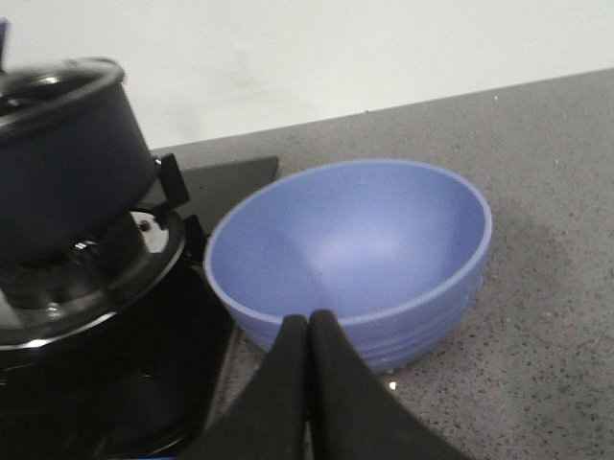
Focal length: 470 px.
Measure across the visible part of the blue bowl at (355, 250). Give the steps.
True span ≈ 14.5 cm
Edges: (213, 232), (481, 283)
Span in the image = sqrt((481 - 213)^2 + (283 - 232)^2) = 273 px
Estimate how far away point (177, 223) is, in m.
0.408
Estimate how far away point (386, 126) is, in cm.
53.2
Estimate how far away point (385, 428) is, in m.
0.067
